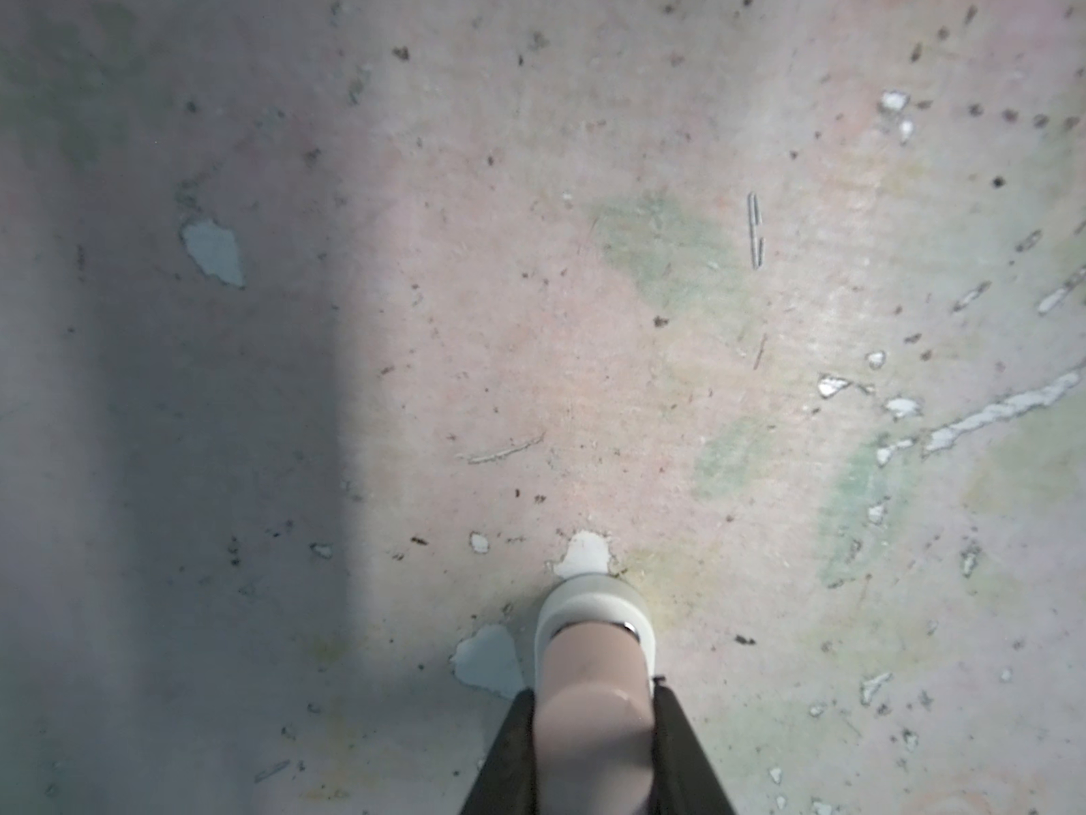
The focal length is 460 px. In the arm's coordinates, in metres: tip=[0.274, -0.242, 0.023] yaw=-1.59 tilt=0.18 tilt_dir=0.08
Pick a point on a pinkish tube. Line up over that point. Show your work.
Pinkish tube: pixel (595, 635)
Spot straight below the gripper: (586, 711)
Gap right in the image ~ 0.002 m
Gap up in the image ~ 0.019 m
Image right, in the arm's axes = (cos(yaw), sin(yaw)) = (cos(-1.59), sin(-1.59)) = (-0.019, -1.000)
Image up, in the arm's axes = (-sin(yaw), cos(yaw)) = (1.000, -0.019)
Move = gap right * image right + gap up * image up = 0.002 * (-0.019, -1.000) + 0.019 * (1.000, -0.019) = (0.019, -0.002) m
Goal = tip + move = (0.274, -0.242) + (0.019, -0.002) = (0.293, -0.244) m
Distance to move = sqrt(0.019**2 + (-0.002)**2) = 0.019 m
Lined up to begin with (within 0.02 m)? 0.019 < 0.02, so yes
